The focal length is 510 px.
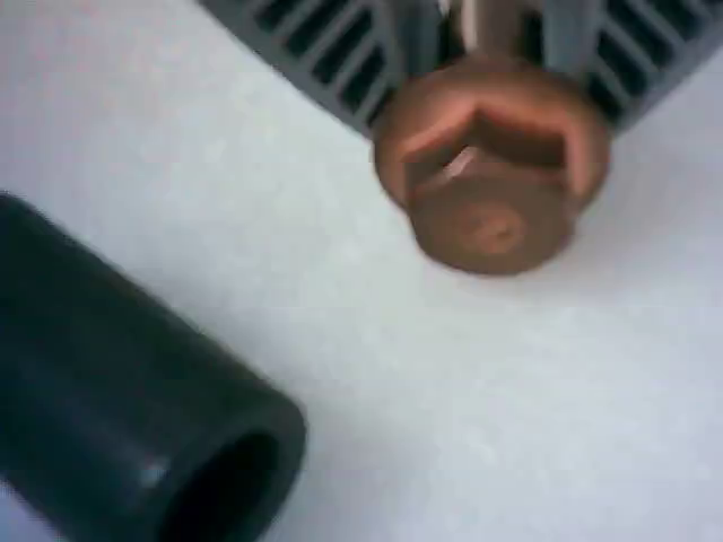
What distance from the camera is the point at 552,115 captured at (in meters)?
0.057

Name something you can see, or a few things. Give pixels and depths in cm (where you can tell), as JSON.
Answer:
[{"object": "loose sleeve", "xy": [125, 395]}, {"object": "copper bolt", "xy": [491, 169], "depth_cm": 5.6}]

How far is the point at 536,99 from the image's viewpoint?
0.057 metres

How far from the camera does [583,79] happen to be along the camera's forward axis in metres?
0.059

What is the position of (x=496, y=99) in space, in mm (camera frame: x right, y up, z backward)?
(15, 19, -57)

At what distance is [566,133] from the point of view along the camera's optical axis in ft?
0.188

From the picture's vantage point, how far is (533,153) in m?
0.057

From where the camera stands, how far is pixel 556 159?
0.058m

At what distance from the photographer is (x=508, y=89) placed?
0.186 ft

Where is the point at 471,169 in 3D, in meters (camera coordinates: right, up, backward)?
(0.012, 0.011, -0.057)

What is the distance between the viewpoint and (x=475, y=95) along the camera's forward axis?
5.8 cm
